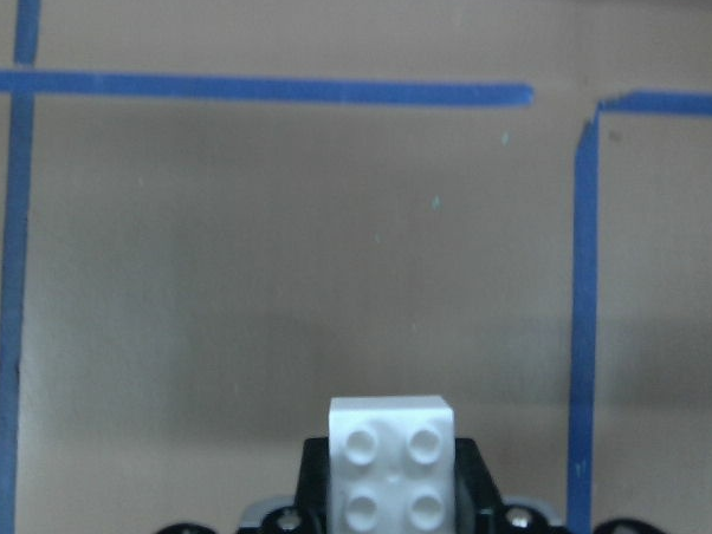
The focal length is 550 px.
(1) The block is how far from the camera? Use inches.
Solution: 5.3 inches
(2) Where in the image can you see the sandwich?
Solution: no sandwich in view
